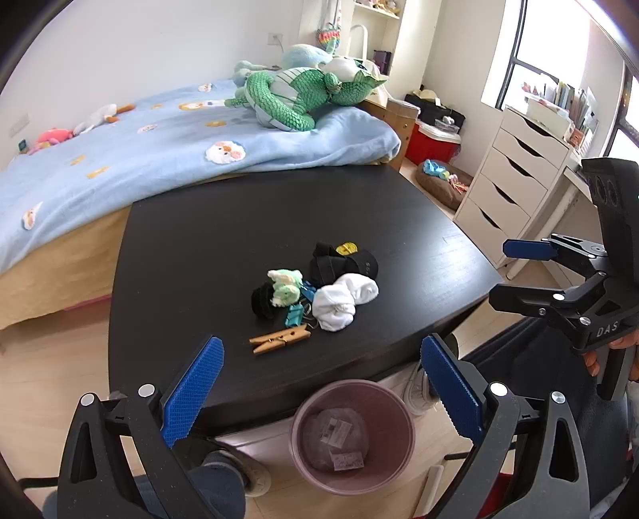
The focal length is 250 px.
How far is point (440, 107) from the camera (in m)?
1.236
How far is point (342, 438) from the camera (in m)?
0.454
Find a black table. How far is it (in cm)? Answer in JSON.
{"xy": [199, 248], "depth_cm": 30.9}
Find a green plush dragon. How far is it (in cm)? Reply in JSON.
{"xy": [303, 95], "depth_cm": 48.6}
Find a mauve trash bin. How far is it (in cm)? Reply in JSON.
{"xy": [351, 435], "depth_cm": 46.2}
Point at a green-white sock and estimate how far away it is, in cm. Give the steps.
Position in the image: (285, 288)
Edges: (284, 269), (287, 306)
Size in the image = sqrt((287 - 284)**2 + (306 - 269)**2) = 37 px
Actual size ~ 4.0 cm
Depth = focal length * actual size / size in the image = 250 * 4.0 / 37 = 27.0 cm
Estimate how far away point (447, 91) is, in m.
1.285
